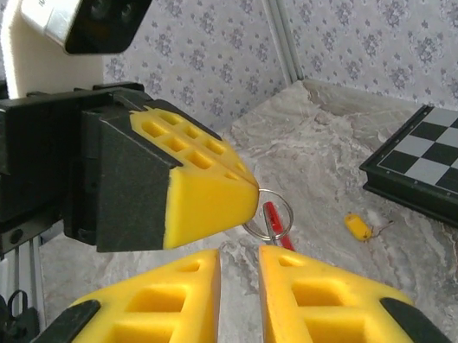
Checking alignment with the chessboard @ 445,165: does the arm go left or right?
Right.

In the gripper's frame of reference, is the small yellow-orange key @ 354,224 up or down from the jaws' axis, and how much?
231 millimetres down.

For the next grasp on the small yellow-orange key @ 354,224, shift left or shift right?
Right.

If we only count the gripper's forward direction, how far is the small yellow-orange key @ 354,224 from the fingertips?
292 millimetres.

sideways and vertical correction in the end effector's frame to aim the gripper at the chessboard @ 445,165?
276 millimetres right; 151 millimetres down.

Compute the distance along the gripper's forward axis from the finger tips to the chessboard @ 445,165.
312 millimetres.

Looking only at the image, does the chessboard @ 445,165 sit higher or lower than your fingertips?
Higher.

